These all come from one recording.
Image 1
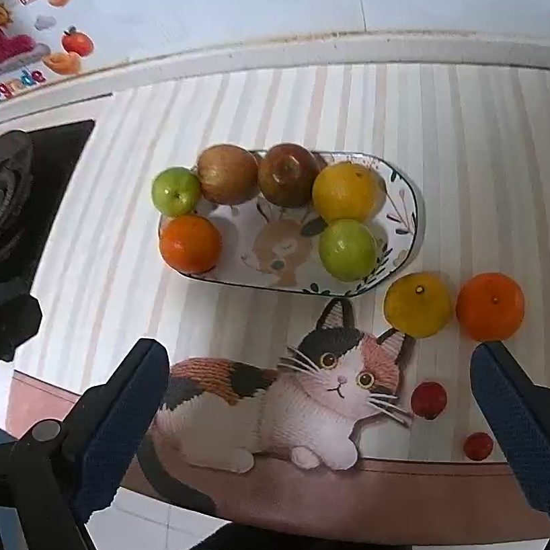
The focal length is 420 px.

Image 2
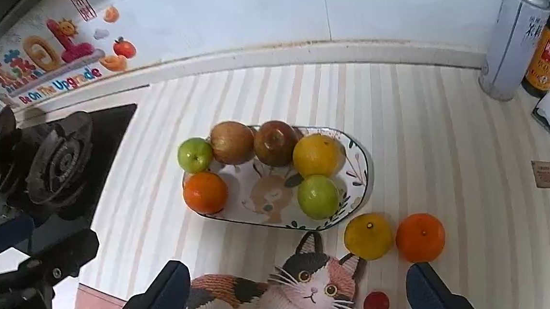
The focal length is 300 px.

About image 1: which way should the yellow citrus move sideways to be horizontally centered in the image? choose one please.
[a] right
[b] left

b

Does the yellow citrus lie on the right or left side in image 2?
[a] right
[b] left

a

